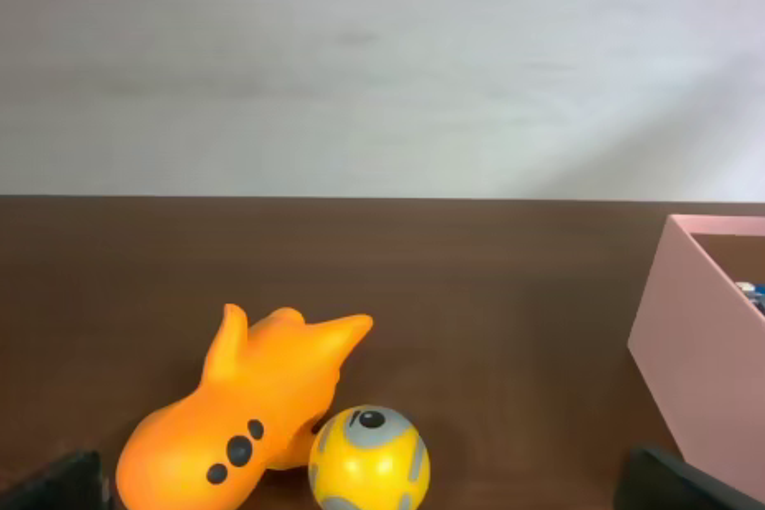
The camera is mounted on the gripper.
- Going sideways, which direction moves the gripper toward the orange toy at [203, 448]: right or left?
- left
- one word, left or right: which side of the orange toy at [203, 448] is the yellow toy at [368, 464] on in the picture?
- right
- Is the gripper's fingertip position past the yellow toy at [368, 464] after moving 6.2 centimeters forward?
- no
